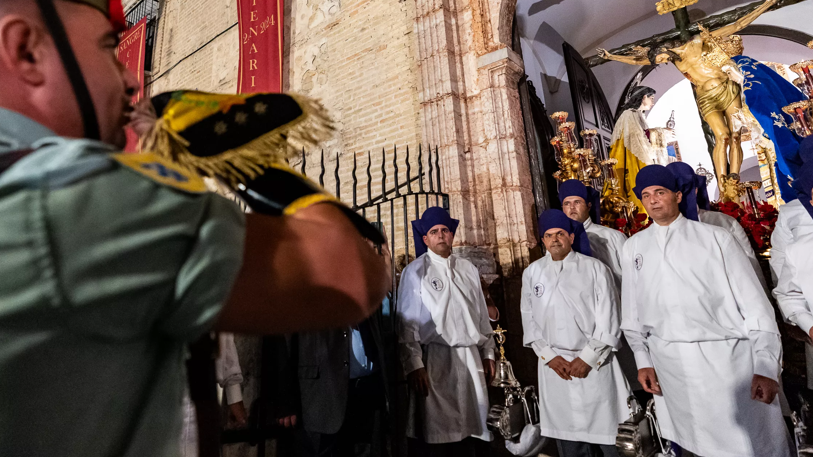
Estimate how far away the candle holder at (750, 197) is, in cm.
506.6
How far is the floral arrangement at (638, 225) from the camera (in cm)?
472.3
